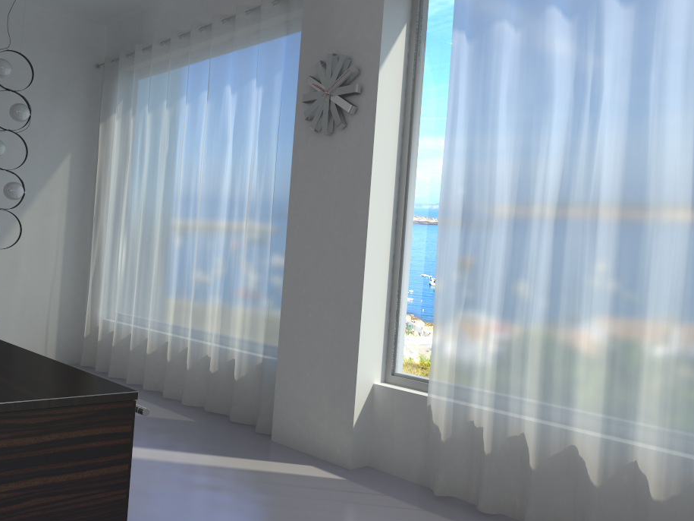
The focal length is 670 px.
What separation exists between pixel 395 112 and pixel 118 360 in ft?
12.1

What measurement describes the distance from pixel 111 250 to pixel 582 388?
4810 millimetres

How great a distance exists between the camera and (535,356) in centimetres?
322

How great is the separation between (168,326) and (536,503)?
3591 mm

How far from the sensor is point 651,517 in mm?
2782

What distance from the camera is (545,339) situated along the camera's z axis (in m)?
3.17

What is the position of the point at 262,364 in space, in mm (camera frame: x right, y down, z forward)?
(-593, 730, 4744)

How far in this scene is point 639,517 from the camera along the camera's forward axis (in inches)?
113

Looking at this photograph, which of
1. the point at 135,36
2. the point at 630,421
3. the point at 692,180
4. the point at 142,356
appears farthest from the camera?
the point at 135,36

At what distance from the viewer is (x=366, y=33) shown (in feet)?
13.4

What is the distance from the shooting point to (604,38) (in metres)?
3.13

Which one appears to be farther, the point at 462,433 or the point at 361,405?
the point at 361,405

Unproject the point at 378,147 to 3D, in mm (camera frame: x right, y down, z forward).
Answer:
(191, -674, 4025)

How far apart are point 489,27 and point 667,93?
1047 millimetres

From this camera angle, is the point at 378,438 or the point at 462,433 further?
the point at 378,438

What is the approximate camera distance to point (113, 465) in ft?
5.27

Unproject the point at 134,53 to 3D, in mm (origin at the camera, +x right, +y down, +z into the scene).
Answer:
(-2016, -1962, 6410)

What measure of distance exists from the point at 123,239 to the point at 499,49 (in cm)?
407

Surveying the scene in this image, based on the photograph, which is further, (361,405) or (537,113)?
(361,405)

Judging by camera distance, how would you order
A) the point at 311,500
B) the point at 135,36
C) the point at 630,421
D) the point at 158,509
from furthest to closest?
the point at 135,36, the point at 311,500, the point at 158,509, the point at 630,421

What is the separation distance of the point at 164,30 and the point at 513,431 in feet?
15.7

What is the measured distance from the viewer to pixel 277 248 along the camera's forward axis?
4.65 meters

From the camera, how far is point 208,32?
5.56m
